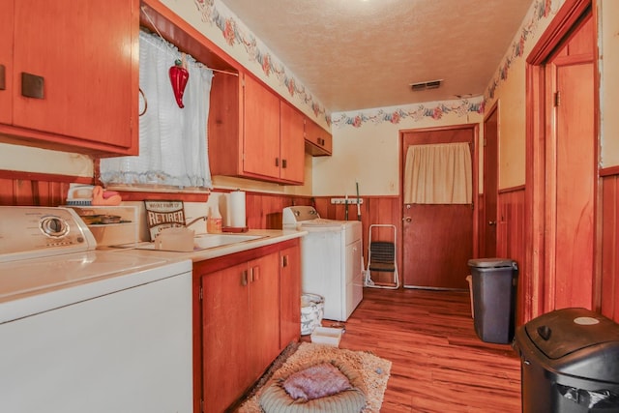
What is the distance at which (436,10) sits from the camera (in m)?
2.04

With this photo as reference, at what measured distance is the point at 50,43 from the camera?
3.30 feet

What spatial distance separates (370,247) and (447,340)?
5.67 ft

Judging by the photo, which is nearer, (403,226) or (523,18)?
(523,18)

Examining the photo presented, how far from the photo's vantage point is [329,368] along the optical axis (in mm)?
1725

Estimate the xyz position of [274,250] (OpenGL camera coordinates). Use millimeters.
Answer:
(-219, -276, -1904)

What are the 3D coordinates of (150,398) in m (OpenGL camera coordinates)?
(-0.48, -0.57, -0.92)

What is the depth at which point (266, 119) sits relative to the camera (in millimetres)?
2439

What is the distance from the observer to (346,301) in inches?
111

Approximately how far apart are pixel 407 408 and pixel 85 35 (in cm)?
219

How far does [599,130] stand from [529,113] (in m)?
0.95

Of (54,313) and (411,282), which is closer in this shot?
(54,313)

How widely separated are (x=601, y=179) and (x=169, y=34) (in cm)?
213

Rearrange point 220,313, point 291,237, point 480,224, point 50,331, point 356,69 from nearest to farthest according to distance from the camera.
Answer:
point 50,331
point 220,313
point 291,237
point 356,69
point 480,224

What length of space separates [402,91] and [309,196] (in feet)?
5.62

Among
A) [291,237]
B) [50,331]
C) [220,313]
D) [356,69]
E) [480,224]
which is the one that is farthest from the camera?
[480,224]

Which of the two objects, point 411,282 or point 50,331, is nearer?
point 50,331

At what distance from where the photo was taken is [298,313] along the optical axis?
7.60ft

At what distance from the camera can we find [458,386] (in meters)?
1.80

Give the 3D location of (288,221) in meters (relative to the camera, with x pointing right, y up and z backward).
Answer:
(-0.20, -0.14, -2.91)

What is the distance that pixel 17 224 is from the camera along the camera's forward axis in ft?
3.38

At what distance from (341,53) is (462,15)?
3.05 feet

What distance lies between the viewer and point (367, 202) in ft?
13.5
